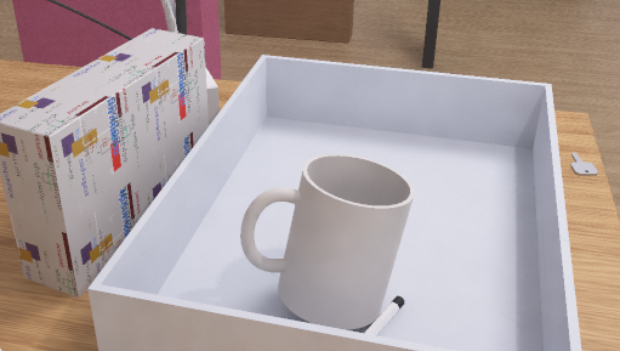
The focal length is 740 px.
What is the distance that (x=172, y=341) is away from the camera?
1.556ft

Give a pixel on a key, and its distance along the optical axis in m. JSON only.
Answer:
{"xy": [582, 166], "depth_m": 0.750}

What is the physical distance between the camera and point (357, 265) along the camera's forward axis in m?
0.51

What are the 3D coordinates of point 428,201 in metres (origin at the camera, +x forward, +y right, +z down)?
(0.692, 0.110, 0.024)

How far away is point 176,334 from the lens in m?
0.47

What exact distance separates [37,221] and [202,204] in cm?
15.1

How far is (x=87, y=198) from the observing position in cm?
55.1

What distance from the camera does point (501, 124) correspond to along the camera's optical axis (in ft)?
2.54

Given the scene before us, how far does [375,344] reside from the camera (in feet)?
1.43

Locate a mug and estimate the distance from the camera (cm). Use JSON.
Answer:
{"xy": [336, 238], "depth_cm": 49.7}

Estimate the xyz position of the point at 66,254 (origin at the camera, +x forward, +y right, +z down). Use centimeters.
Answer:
(55.0, -18.4, 6.0)

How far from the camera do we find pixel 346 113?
2.647 ft

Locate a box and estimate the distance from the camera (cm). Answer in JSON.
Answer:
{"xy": [98, 153], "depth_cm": 55.1}

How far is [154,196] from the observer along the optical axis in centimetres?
63.9
